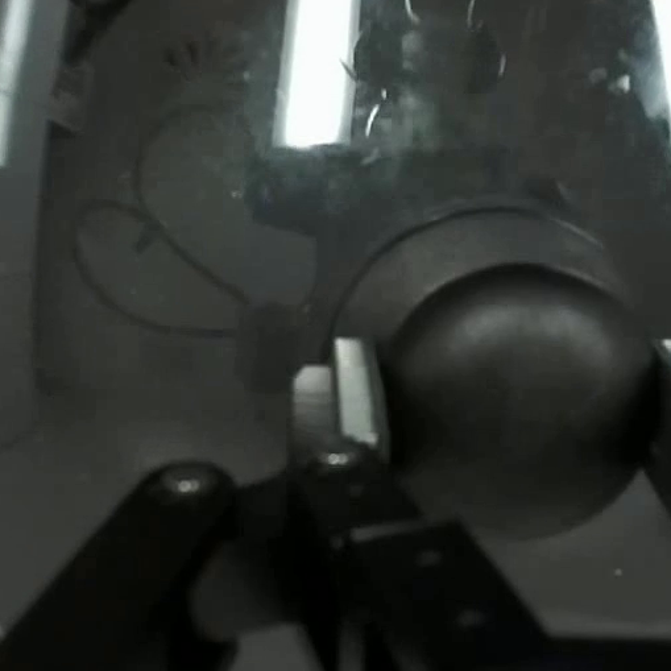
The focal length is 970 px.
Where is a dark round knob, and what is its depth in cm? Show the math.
Position in the image: (520, 373)
Edge pixels: (488, 531), (538, 273)
Size in pixels = sqrt((538 - 488)^2 + (531 - 273)^2) = 263 px
Actual size ≈ 4.2 cm
Distance = focal length * actual size / size in pixels = 970 * 4.2 / 263 = 15.5 cm
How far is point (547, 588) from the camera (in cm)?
21.0
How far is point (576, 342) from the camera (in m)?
0.148
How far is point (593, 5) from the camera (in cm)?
18.6
